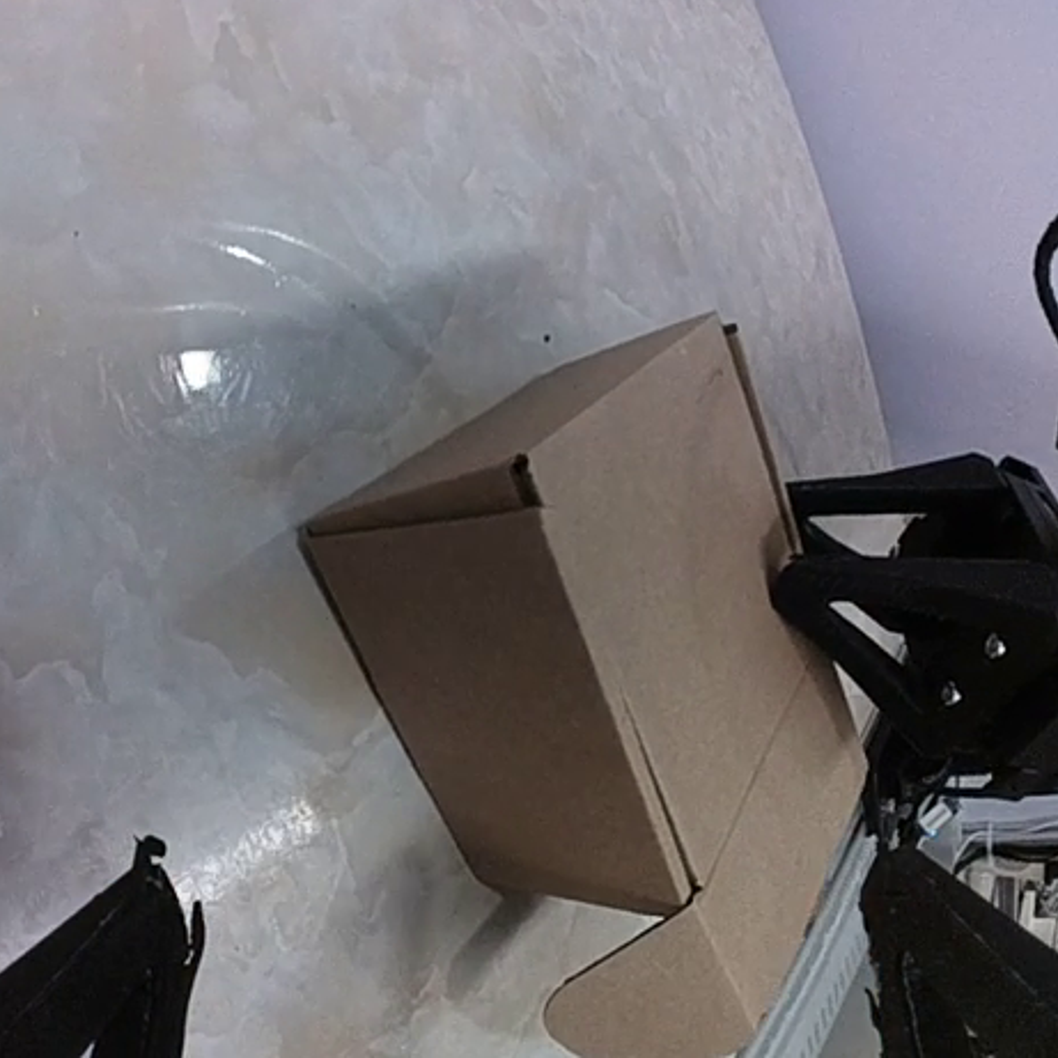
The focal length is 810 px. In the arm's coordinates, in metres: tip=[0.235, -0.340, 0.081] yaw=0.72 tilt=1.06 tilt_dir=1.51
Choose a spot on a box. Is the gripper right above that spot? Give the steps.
Box: pixel (620, 730)
Spot straight below the gripper: (211, 831)
Error right in the image ≈ 0.050 m
Error up in the image ≈ 0.020 m
Image right, in the arm's axes = (cos(yaw), sin(yaw)) = (cos(0.72), sin(0.72)) = (0.752, 0.659)
Image up, in the arm's axes = (-sin(yaw), cos(yaw)) = (-0.659, 0.752)
Move = error right * image right + error up * image up = 0.050 * (0.752, 0.659) + 0.020 * (-0.659, 0.752) = (0.024, 0.048) m
Target = tip + move = (0.235, -0.340) + (0.024, 0.048) = (0.259, -0.292) m
Distance to move = sqrt(0.024^2 + 0.048^2) = 0.054 m
Lined up (within 0.02 m)? 0.054 >= 0.02, so no
